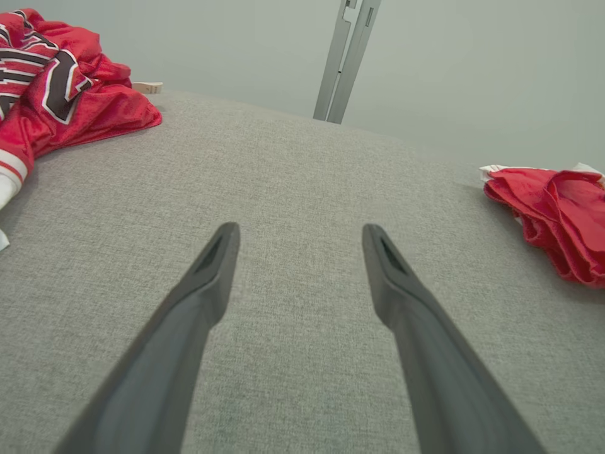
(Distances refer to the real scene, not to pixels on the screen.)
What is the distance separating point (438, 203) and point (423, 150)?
0.143 meters

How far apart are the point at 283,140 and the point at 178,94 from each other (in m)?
0.172

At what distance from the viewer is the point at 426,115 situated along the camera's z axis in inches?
30.14

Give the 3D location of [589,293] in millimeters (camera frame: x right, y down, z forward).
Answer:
(246, 57, 263)

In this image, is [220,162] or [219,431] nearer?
[219,431]

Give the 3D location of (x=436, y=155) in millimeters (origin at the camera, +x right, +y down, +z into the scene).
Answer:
(182, -98, 419)

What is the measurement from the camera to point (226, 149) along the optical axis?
302mm

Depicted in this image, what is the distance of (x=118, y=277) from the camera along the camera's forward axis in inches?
7.06

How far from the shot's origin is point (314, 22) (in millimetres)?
629

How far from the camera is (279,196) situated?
0.867ft

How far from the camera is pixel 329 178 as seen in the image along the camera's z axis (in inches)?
11.94

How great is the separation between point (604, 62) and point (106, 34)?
1.136 meters

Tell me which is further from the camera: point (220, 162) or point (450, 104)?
point (450, 104)

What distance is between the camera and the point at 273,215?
24.5cm

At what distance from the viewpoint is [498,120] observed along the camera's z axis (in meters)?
0.775

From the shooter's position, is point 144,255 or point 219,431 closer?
point 219,431

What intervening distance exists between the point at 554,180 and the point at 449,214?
9.2 centimetres

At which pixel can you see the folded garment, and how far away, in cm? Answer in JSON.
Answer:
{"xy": [575, 233], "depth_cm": 24.4}
